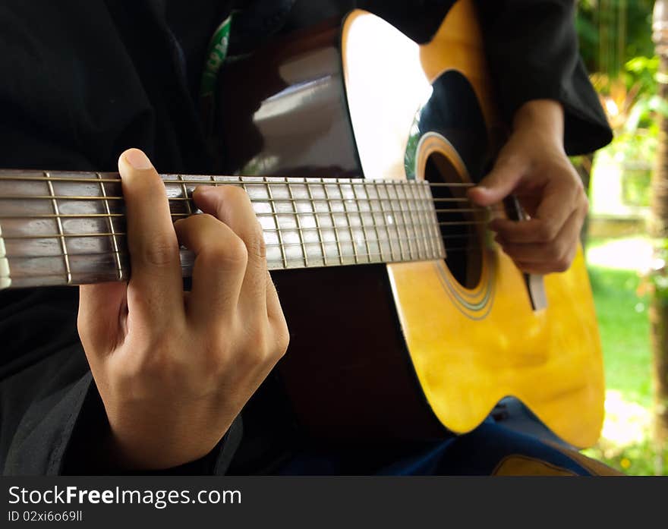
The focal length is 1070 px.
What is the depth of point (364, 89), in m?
0.611
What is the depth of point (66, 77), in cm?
54.0
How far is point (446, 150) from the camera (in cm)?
71.3
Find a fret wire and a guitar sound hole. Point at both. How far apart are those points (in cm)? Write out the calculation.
Fret wire: pixel (60, 231), depth ≈ 42.8 cm
Guitar sound hole: pixel (456, 221), depth ≈ 71.0 cm
Offset in the image plane ≈ 19.2 cm
Depth offset = 71.0 - 42.8 = 28.2 cm
Total distance = √(offset in the image plane² + depth offset²) = √(19.2² + 28.2²) = 34.1 cm
